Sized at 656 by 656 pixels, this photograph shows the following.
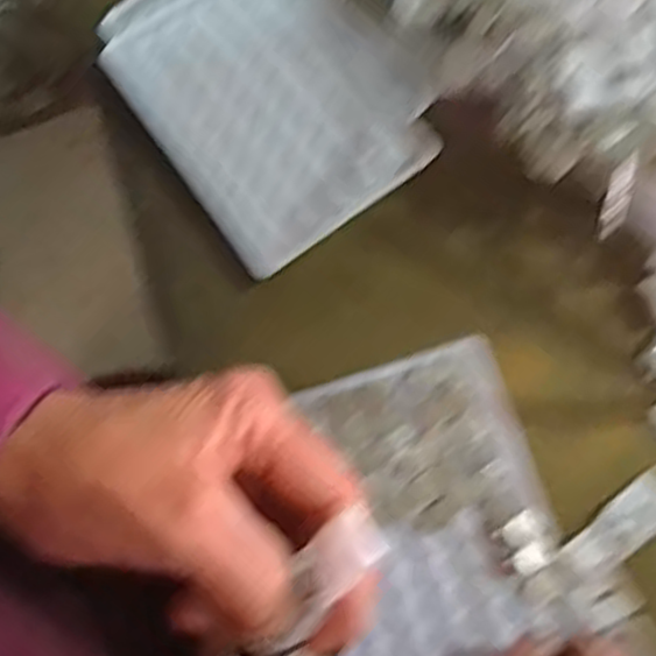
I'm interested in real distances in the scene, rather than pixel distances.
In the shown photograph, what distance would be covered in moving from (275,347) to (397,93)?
12.6 cm

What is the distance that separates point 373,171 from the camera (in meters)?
0.38

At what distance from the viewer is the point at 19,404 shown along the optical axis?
277mm

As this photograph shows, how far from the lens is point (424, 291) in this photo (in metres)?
0.39

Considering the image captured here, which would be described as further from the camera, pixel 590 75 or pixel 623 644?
pixel 623 644

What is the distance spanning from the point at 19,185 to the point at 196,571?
1061 millimetres

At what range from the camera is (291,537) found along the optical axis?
0.967ft

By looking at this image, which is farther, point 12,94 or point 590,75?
point 12,94

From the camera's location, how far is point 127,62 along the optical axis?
380 mm

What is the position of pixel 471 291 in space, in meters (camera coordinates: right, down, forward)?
(0.063, -0.017, 0.391)

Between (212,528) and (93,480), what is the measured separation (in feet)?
0.12

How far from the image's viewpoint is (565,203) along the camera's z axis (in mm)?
400

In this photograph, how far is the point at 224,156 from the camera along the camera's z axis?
37.9 cm

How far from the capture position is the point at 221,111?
382 millimetres

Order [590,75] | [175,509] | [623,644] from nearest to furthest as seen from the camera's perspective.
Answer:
[175,509] → [590,75] → [623,644]

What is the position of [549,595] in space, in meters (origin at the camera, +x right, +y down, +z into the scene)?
(0.088, 0.106, 0.363)

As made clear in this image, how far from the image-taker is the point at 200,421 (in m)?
0.28

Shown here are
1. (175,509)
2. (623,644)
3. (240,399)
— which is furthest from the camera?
(623,644)

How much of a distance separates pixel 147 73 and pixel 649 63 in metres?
0.21

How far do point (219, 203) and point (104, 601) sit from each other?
0.709ft

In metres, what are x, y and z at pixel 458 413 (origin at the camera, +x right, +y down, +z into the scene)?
(0.054, 0.035, 0.371)

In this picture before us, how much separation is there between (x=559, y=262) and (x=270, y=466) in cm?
17.8

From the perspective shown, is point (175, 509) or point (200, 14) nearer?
point (175, 509)
